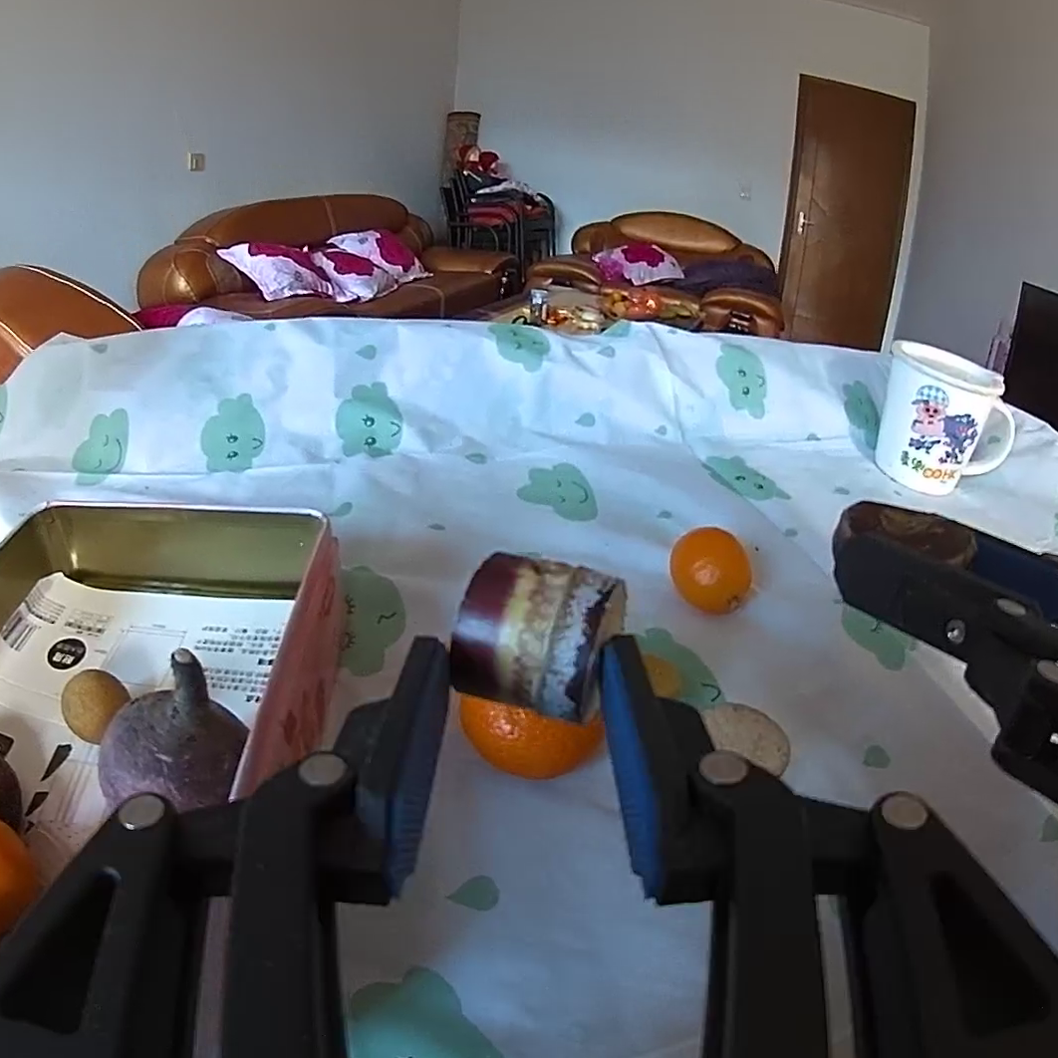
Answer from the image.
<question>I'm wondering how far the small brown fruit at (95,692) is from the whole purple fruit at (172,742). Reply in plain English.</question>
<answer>~63 mm</answer>
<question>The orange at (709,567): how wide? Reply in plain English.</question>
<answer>About 36 mm, judging by the image.</answer>
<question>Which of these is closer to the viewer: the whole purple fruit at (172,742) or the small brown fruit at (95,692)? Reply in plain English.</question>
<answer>The whole purple fruit is the nearer one.</answer>
